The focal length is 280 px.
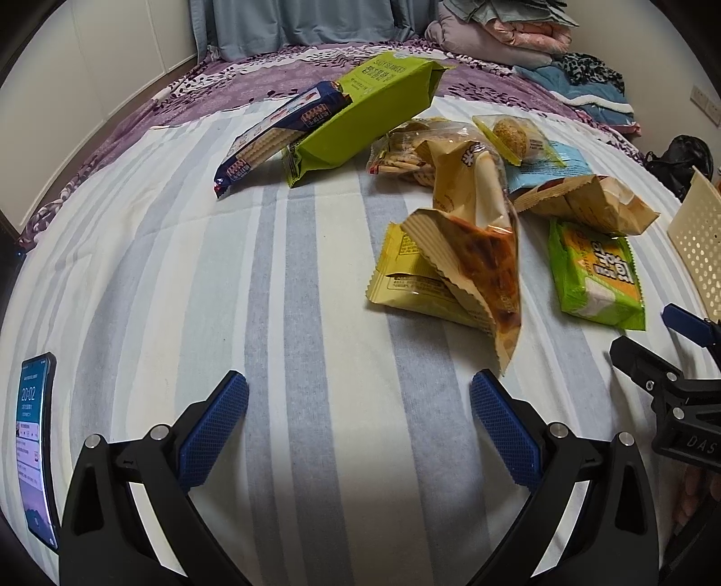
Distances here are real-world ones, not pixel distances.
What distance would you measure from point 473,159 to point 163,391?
186 mm

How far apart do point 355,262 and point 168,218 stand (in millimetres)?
160

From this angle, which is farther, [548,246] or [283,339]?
[548,246]

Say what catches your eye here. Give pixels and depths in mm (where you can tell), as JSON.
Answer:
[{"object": "green MOKA pack", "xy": [595, 275], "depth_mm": 113}, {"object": "lime-green bag", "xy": [365, 117], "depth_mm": 157}, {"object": "lit phone", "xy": [36, 446]}, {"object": "cream perforated basket", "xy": [699, 244]}, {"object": "tan waffle-snack bag", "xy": [478, 271], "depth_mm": 91}, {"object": "blue cracker sleeve", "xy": [275, 135], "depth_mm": 161}]

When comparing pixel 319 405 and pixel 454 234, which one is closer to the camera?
pixel 454 234

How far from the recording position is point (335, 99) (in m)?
0.15

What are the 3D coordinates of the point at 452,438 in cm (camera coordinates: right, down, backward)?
(3.9, 5.9, -9.9)

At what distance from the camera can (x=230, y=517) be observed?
7.7 cm

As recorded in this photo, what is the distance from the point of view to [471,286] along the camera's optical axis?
0.304 feet

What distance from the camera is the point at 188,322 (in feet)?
0.42

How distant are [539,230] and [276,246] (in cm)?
17.5

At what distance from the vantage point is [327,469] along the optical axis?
93 millimetres

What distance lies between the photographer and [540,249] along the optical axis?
5.95 inches

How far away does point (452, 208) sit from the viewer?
12.2 centimetres

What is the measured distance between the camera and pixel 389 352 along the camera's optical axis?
12.0 centimetres

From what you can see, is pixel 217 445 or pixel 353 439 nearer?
pixel 217 445

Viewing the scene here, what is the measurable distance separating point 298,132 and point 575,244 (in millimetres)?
191

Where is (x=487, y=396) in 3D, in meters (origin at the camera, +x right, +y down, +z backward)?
(0.049, 0.038, -0.092)
